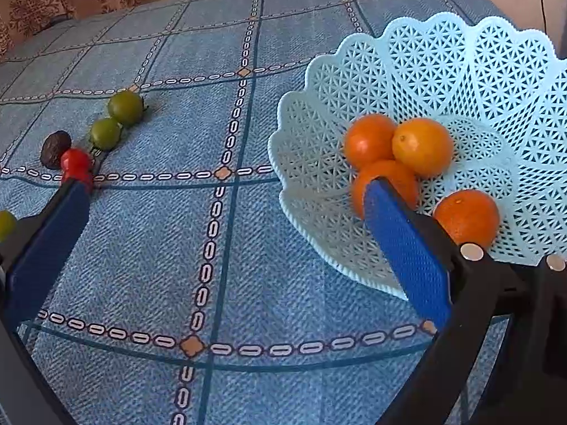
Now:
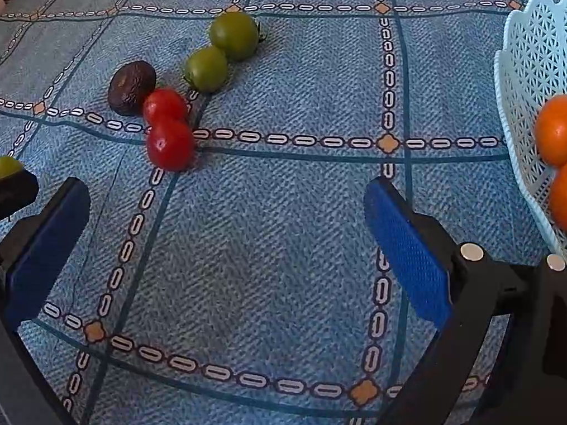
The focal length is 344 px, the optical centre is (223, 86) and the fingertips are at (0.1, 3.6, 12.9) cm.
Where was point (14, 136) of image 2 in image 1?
out of view
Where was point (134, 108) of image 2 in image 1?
[57, 163]
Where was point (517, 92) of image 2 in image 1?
[326, 120]
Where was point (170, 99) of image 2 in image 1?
[78, 156]
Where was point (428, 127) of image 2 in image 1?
[257, 158]
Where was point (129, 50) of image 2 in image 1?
[58, 124]
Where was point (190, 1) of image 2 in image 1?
[104, 84]
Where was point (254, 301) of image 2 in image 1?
[121, 280]
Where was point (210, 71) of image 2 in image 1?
[106, 135]
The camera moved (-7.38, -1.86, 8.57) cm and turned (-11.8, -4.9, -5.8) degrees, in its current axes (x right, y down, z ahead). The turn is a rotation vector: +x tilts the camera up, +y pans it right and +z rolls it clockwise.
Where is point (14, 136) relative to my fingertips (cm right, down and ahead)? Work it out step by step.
Match in image 1: out of view, so can't triangulate
Depth by eye ≈ 23.6 cm
Right of the camera ≈ -16.7 cm
Down from the camera ≈ 4.0 cm
From the fingertips = (right, down, depth) - fingertips = (-16.7, 4.0, 23.6) - (0.1, 3.6, 12.9) = (-16.8, 0.4, 10.7) cm
Would closing now pinch that exact spot? no
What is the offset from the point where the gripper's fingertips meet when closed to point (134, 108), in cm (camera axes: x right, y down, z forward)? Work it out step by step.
Match in image 1: (57, 163)
Lens distortion: too large to triangulate
Depth by eye ≈ 21.6 cm
Right of the camera = (x - centre x) * depth / focal length = (134 - 223) * 21.6 / 344 = -5.6 cm
Down from the camera = (y - centre y) * depth / focal length = (108 - 86) * 21.6 / 344 = 1.4 cm
From the fingertips = (right, down, depth) - fingertips = (-5.6, 1.4, 21.6) - (0.1, 3.6, 12.9) = (-5.7, -2.2, 8.7) cm
Would closing now pinch that exact spot? no
